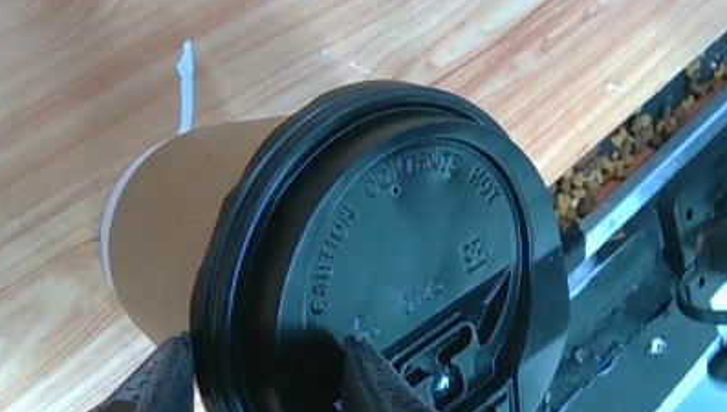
(1) What's the range from the camera to the spot at pixel (629, 70) in inches? Round it. Leave out the unit.
Solution: 14
(2) The spot at pixel (13, 238) or the spot at pixel (231, 299), which one's closer?
Solution: spot at pixel (231, 299)
(3) What's the camera depth reading for the spot at pixel (290, 8) in inches? Round it. Leave out the unit.
Solution: 10
(4) From the camera, how far is the spot at pixel (363, 209) in inches? Round it. Leave out the unit.
Solution: 6
